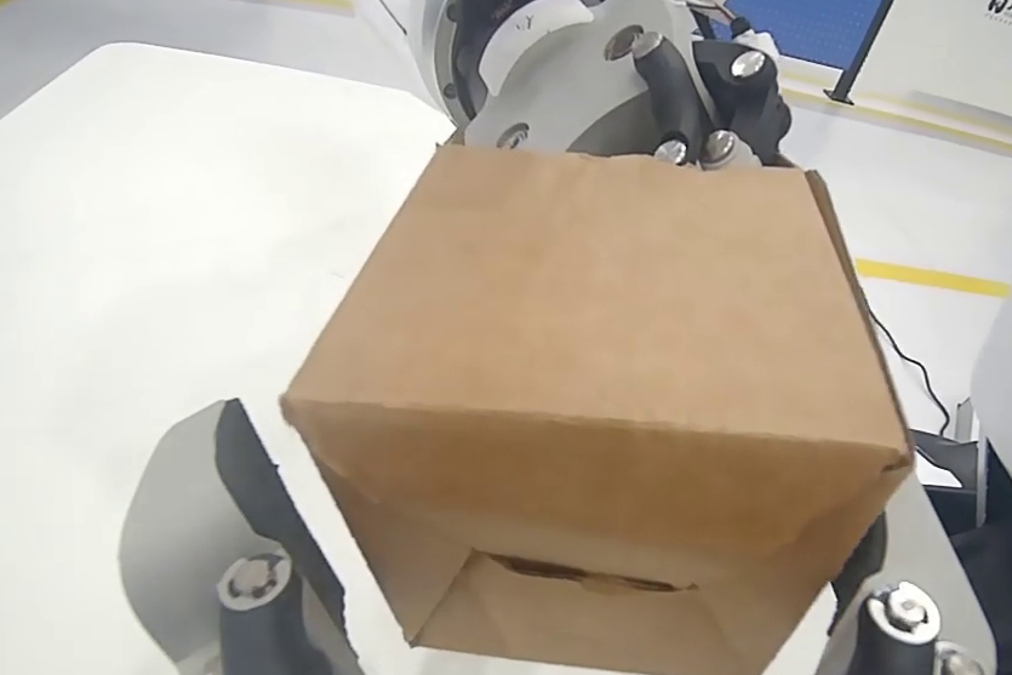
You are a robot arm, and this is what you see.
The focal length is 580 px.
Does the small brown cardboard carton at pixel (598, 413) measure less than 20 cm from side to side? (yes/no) yes
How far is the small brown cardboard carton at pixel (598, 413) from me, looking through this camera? about 7.9 cm
